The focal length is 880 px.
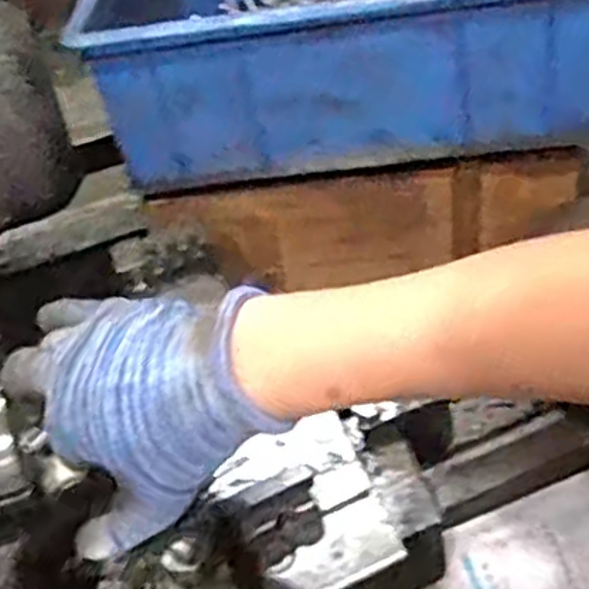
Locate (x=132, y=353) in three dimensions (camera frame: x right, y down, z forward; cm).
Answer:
(-6.8, 2.3, 38.8)

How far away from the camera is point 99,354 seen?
39.4 cm

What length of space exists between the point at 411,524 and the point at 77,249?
1.845ft

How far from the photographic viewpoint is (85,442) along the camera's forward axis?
0.382 m

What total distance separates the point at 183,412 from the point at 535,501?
0.331 metres

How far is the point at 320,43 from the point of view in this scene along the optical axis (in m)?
0.607

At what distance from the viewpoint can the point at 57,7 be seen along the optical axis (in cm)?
159.8

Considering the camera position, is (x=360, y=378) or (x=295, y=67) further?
(x=295, y=67)

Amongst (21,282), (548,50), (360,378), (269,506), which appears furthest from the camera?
(21,282)

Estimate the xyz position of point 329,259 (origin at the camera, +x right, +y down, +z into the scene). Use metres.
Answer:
(0.030, -0.031, 0.762)

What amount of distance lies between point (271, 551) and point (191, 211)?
1.092ft

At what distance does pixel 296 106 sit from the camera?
2.114 feet

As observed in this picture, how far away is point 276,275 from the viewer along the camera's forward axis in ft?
2.515

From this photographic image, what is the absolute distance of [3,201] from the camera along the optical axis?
73.0cm

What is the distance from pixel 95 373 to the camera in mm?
389

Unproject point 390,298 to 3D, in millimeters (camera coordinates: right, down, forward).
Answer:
(39, 1, 356)

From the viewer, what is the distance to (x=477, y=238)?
0.753 meters

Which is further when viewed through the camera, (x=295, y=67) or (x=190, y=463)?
(x=295, y=67)

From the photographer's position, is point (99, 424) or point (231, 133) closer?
point (99, 424)

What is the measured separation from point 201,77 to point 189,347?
307 mm

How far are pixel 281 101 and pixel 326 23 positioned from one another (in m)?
0.072

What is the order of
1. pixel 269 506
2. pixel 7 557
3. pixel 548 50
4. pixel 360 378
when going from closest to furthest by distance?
pixel 360 378 < pixel 269 506 < pixel 7 557 < pixel 548 50

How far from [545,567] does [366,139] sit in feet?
1.053
